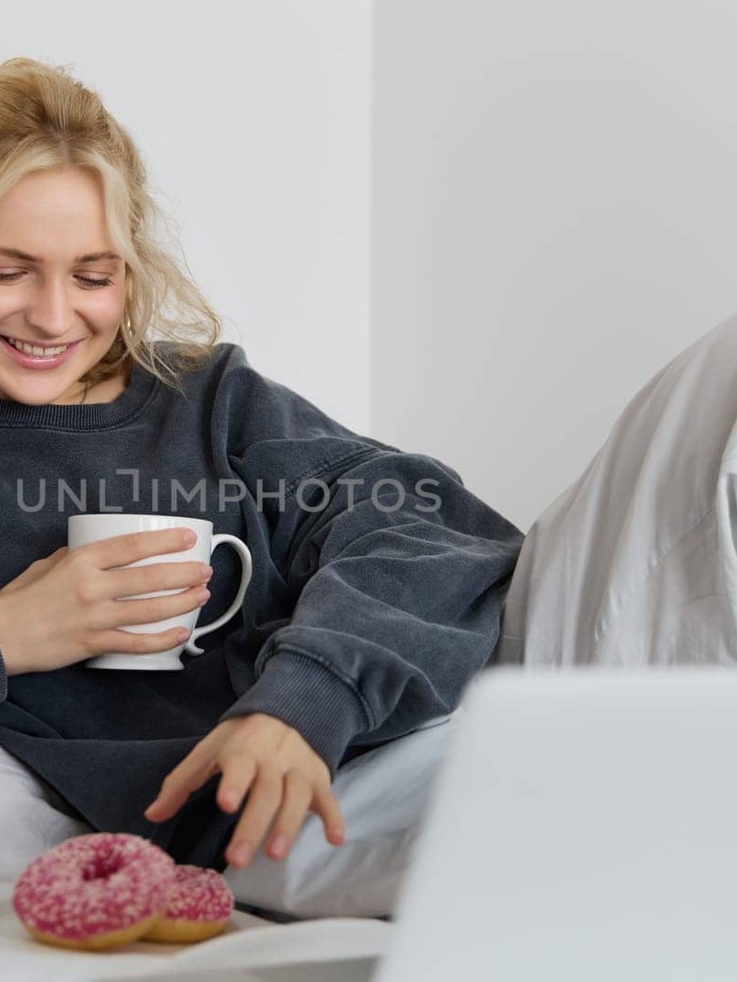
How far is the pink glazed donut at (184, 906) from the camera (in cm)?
74.3
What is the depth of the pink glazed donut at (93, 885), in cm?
70.1
